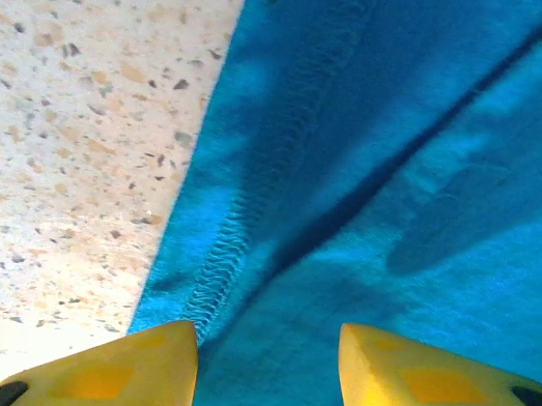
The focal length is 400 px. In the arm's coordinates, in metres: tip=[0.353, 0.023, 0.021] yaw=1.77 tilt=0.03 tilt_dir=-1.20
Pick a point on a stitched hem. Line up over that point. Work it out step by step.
Stitched hem: pixel (240, 228)
Spot straight below the gripper: (268, 310)
Error right in the picture ≈ -0.006 m
Error up in the picture ≈ 0.025 m
Picture right, in the arm's axes = (cos(yaw), sin(yaw)) = (cos(1.77), sin(1.77)) = (-0.198, 0.980)
Picture up, in the arm's axes = (-sin(yaw), cos(yaw)) = (-0.980, -0.198)
Move = error right * picture right + error up * picture up = -0.006 * (-0.198, 0.980) + 0.025 * (-0.980, -0.198) = (-0.023, -0.011) m
Goal = tip + move = (0.353, 0.023) + (-0.023, -0.011) = (0.330, 0.012) m
Length of the move = sqrt((-0.023)^2 + (-0.011)^2) = 0.025 m
Already lined up (within 0.02 m)? 0.025 >= 0.02, so no
